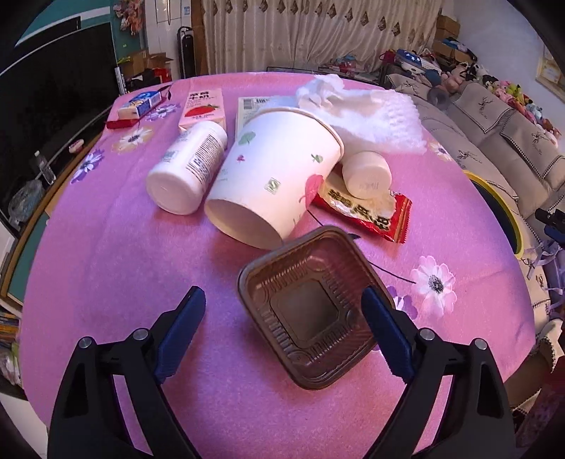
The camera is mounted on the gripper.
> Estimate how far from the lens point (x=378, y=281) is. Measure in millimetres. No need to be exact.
~106 mm.
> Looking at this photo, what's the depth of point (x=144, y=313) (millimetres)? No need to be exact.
~113 mm.
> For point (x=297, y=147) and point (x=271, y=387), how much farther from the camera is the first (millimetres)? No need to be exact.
~24 mm.
